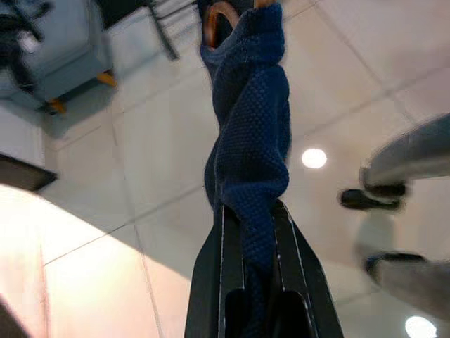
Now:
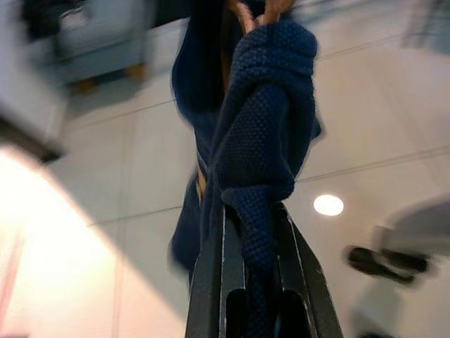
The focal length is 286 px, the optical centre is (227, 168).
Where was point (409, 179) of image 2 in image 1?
[377, 118]
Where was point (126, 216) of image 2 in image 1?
[135, 217]
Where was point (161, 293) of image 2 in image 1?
[187, 275]
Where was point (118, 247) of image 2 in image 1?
[136, 247]
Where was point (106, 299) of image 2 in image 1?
[140, 294]
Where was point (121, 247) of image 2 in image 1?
[140, 246]
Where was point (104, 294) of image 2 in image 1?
[137, 291]
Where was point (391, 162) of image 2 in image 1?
[359, 107]
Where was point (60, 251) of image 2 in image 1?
[84, 265]
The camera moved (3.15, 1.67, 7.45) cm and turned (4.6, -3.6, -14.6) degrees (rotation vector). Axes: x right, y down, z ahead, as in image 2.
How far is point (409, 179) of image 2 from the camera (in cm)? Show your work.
Match in image 1: (377, 118)
Lens distortion: small
Corrected for the turn = (377, 118) rotated by (-4.6, 3.6, 14.6) degrees = (405, 183)
Disparity in x = 405 - 409 = -4 px, too small to triangulate
Estimated depth: about 90.0 cm
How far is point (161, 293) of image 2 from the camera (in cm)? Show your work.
Match in image 1: (187, 275)
Lens distortion: small
Corrected for the turn = (187, 275) rotated by (-4.6, 3.6, 14.6) degrees = (175, 289)
Disparity in x = 175 - 161 = 14 px
Pixels from centre = 175 - 227 = -52 px
Depth = (focal length * move right - pixels from centre * move ahead) / disparity = (286 * 3.15 - (-52) * 7.45) / 14 = (900.9 - (-387.4)) / 14 = 1288.3 / 14 = 92.0 cm
